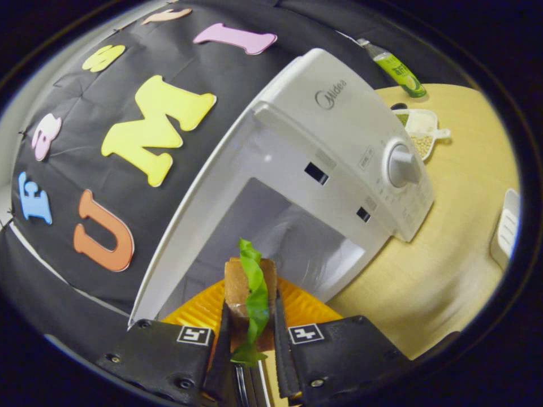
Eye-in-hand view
> How far does the microwave at (333, 141) sit from the spot at (333, 155)? [cm] Answer in JSON.
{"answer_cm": 1.2}
> Please tell me the depth of the spot at (221, 78) as seen from the camera. [cm] Answer in JSON.
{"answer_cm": 41.5}
> I need to know: is the microwave at (333, 141) over 8 centimeters from the camera? Answer in JSON.
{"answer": true}
> Of the spot at (318, 311) and the spot at (159, 111), which sits deeper in the scene? Answer in JSON.
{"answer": "spot at (159, 111)"}
> Give the depth of the spot at (158, 90) relative to the camera. [cm] Answer in JSON.
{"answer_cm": 38.5}
> I need to know: is the spot at (190, 207) nearer the camera than the spot at (134, 292) is? Answer in JSON.
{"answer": true}
> Camera-to-spot at (333, 155) range? [cm] Answer in JSON.
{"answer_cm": 11.8}
